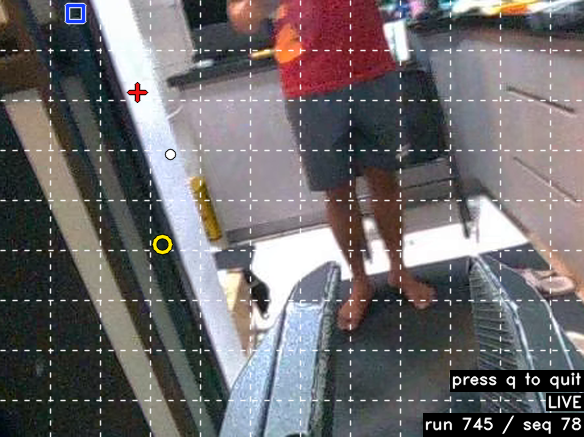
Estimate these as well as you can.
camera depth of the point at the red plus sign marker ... 40.3 in
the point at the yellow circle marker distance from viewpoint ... 39.9 in
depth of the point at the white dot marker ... 44.5 in
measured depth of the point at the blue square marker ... 35.1 in
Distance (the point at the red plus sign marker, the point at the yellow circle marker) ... 11.2 in
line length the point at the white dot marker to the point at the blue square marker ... 12.8 in
